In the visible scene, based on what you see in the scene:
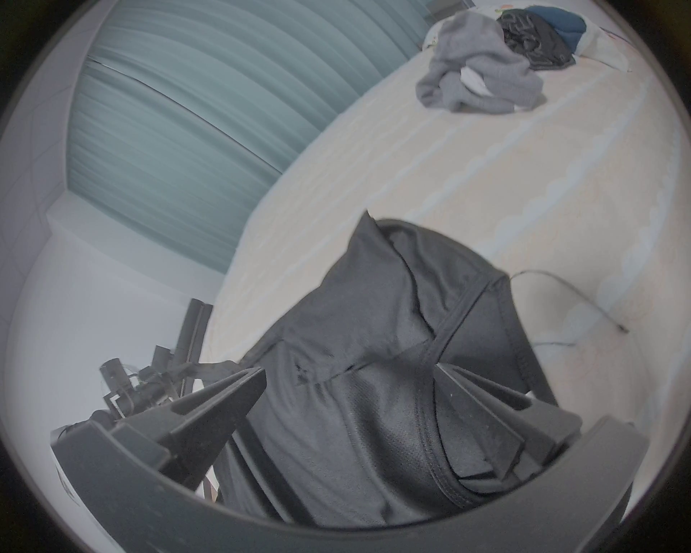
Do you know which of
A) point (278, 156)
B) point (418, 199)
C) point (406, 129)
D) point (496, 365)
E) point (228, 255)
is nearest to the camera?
point (496, 365)

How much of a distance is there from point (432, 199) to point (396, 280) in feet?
0.303

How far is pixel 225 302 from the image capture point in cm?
65.1

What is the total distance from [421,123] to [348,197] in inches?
6.93

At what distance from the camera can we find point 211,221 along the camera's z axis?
61.57 inches

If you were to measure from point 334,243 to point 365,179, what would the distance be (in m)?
0.118

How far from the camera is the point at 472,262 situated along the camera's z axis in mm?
113

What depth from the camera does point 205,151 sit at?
1021 millimetres

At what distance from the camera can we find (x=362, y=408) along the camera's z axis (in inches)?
5.14

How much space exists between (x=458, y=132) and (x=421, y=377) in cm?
27.1

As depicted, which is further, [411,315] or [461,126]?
[461,126]

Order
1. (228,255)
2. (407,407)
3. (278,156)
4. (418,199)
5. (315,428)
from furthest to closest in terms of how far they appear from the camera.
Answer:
(228,255)
(278,156)
(418,199)
(315,428)
(407,407)

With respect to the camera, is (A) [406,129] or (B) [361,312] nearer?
(B) [361,312]

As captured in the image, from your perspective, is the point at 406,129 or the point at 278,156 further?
the point at 278,156

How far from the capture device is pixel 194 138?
3.005 ft

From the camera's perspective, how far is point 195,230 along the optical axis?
1614 millimetres

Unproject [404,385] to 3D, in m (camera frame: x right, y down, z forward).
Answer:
(0.043, 0.077, 0.117)

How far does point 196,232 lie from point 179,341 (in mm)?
1166

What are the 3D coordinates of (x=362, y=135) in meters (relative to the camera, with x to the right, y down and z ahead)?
(0.045, -0.336, 0.382)

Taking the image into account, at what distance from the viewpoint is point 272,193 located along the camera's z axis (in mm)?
961

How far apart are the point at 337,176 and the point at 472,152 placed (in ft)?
0.901

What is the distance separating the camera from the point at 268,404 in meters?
0.212

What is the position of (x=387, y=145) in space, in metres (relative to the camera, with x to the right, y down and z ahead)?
(0.075, -0.225, 0.278)
